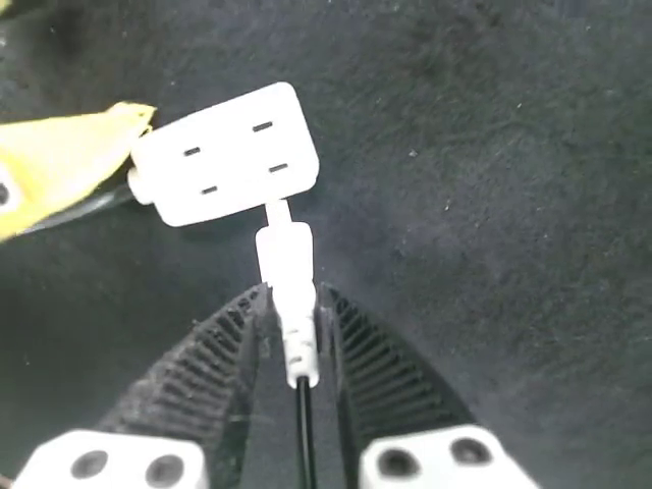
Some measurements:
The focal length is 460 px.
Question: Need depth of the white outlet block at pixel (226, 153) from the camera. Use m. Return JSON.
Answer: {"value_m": 0.137}

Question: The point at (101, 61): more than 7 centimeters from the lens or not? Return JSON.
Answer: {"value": true}

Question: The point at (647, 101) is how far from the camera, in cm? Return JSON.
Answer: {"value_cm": 14.1}

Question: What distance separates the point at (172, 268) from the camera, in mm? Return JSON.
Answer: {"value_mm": 165}

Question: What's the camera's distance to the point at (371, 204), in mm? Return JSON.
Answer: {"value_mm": 155}

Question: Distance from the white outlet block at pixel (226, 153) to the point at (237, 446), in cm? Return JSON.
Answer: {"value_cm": 8.1}

